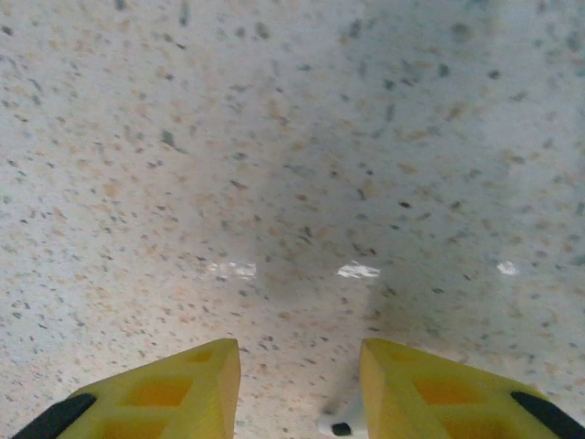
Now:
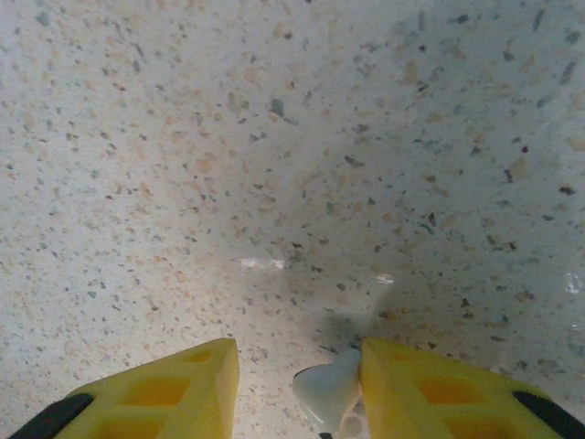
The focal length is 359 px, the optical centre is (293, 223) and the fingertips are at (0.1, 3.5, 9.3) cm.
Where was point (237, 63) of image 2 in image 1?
[128, 99]
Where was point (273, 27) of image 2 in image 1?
[156, 70]
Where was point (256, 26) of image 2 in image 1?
[140, 67]
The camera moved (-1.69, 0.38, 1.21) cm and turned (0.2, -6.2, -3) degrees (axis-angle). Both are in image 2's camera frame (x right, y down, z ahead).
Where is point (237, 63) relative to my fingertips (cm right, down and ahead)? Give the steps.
In image 1: (128, 99)
Lens distortion: small
Without the rotation = (128, 99) rotated by (-0.2, 6.2, 3) degrees = (179, 98)
Disparity in x = 179 − 237 = -58 px
Pixels from centre = 179 − 293 = -114 px
Depth = (focal length × move right − pixels from centre × move ahead) / disparity = (359 × (-1.69) − (-114) × 1.21) / (-58) = (-606.71 − (-137.94)) / (-58) = -468.77 / (-58) = 8.1 cm
Right of the camera = (x − centre x) × depth / focal length = (237 − 293) × 8.1 / 359 = -1.3 cm
Down from the camera = (y − centre y) × depth / focal length = (63 − 223) × 8.1 / 359 = -3.6 cm
Offset = (right, down, depth) − fingertips = (-1.3, -3.6, 8.1) − (0.1, 3.5, 9.3) = (-1.4, -7.1, -1.2) cm
Between the fingers? no
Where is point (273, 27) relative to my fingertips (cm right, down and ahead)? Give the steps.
In image 1: (156, 70)
Lens distortion: small
Without the rotation = (156, 70) rotated by (-0.2, 6.2, 3) degrees = (207, 71)
Disparity in x = 207 − 273 = -66 px
Pixels from centre = 207 − 293 = -86 px
Depth = (focal length × move right − pixels from centre × move ahead) / disparity = (359 × (-1.69) − (-86) × 1.21) / (-66) = (-606.71 − (-104.06)) / (-66) = -502.65 / (-66) = 7.6 cm
Right of the camera = (x − centre x) × depth / focal length = (273 − 293) × 7.6 / 359 = -0.4 cm
Down from the camera = (y − centre y) × depth / focal length = (27 − 223) × 7.6 / 359 = -4.1 cm
Offset = (right, down, depth) − fingertips = (-0.4, -4.1, 7.6) − (0.1, 3.5, 9.3) = (-0.5, -7.6, -1.7) cm
Between the fingers? no
